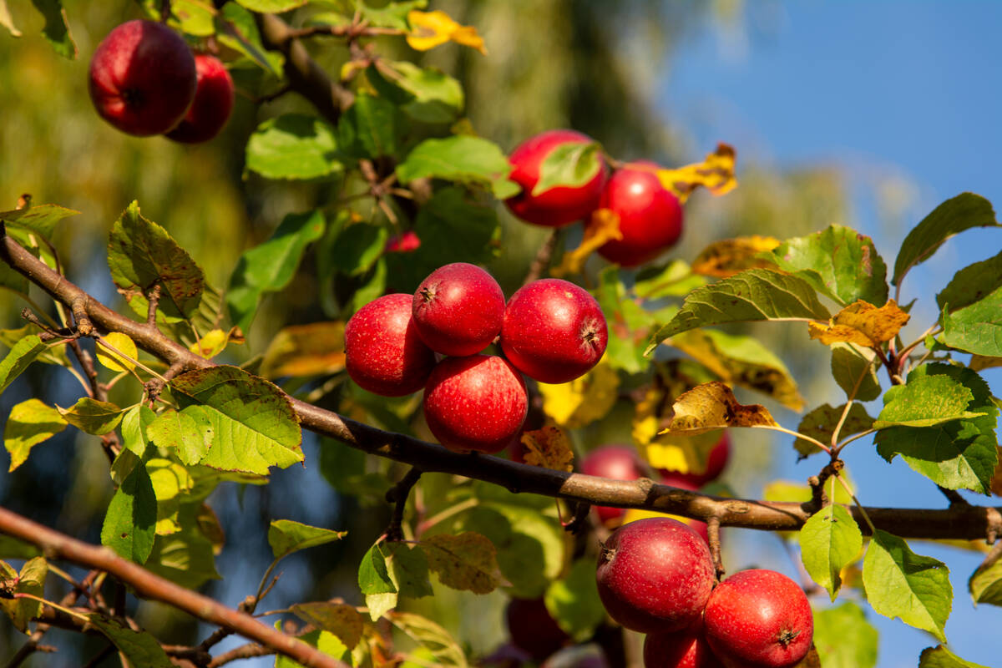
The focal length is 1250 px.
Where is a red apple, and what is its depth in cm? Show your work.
Pixel: (655, 575)
Endpoints: (598, 583), (713, 568)
Span in pixels = √((713 - 598)² + (583 - 568)²) = 116 px
Actual span ≈ 4.0 cm
Distance from the camera = focal length × actual span / span in pixels = 1250 × 4.0 / 116 = 43.1 cm
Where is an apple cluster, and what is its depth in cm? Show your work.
Pixel: (463, 335)
Endpoints: (345, 362), (607, 336)
Span in pixels = √((607 - 345)² + (362 - 336)²) = 263 px
Actual span ≈ 8.9 cm
Distance from the camera = focal length × actual span / span in pixels = 1250 × 8.9 / 263 = 42.3 cm
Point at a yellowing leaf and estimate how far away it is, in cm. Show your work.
Pixel: (715, 411)
Endpoints: (675, 411), (771, 416)
Span in pixels = √((771 - 675)² + (416 - 411)²) = 96 px
Actual span ≈ 3.5 cm
Distance from the camera = focal length × actual span / span in pixels = 1250 × 3.5 / 96 = 45.6 cm
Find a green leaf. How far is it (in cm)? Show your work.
Pixel: (746, 304)
Endpoints: (655, 334), (813, 291)
Span in pixels = √((813 - 655)² + (334 - 291)²) = 164 px
Actual span ≈ 5.9 cm
Distance from the camera = focal length × actual span / span in pixels = 1250 × 5.9 / 164 = 45.0 cm
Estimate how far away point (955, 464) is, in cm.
43.3
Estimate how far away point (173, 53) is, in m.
0.559
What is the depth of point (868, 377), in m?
0.480
